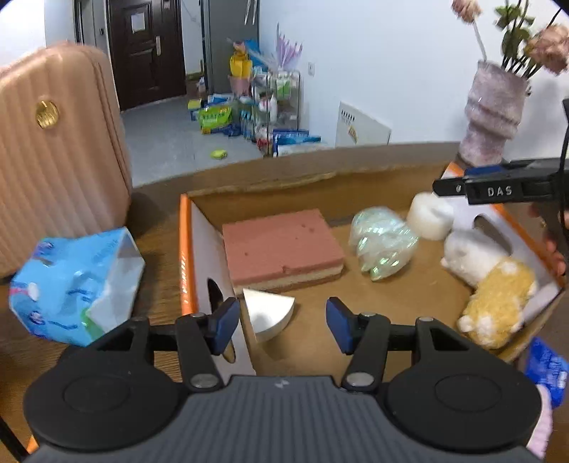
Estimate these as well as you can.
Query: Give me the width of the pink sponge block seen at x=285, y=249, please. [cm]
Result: approximately 9.8 centimetres
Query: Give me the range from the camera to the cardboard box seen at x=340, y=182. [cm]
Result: approximately 26.9 centimetres
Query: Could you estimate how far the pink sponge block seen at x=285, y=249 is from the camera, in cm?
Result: approximately 23.0 centimetres
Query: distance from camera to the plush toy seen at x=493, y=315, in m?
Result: approximately 0.160 metres
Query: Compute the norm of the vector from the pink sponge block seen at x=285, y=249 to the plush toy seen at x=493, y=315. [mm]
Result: approximately 191 millimetres
